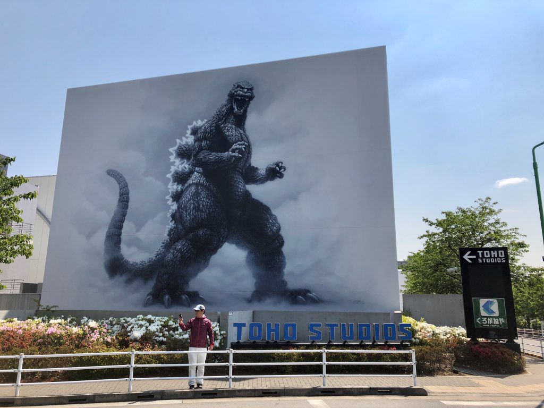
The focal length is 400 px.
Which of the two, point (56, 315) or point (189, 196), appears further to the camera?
point (189, 196)

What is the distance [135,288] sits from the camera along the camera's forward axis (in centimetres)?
2333

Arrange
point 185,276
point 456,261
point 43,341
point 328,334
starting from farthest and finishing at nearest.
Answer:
point 456,261, point 185,276, point 328,334, point 43,341

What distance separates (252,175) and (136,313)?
33.0ft

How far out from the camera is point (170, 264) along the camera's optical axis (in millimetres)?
23062

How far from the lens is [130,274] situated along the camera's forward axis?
77.5ft

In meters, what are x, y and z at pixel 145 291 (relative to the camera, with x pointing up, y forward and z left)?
(-5.06, 23.12, 7.29)

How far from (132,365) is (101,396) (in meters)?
0.95

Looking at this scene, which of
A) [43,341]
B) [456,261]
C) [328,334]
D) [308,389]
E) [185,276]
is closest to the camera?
[308,389]

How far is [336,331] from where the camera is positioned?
55.9 ft

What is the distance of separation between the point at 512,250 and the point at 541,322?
480 centimetres

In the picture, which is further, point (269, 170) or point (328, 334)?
point (269, 170)

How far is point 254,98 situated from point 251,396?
719 inches

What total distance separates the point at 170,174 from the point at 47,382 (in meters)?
15.6

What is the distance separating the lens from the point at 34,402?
8.95 meters

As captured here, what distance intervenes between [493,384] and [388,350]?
3.06 m

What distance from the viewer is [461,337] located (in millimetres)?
16875

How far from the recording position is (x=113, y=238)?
24500 millimetres

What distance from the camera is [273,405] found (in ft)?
28.7

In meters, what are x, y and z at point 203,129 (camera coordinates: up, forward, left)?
(4.55, 24.69, 4.22)

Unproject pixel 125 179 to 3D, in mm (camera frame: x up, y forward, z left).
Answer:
(1550, 25234, 9185)

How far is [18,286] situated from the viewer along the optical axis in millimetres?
31859
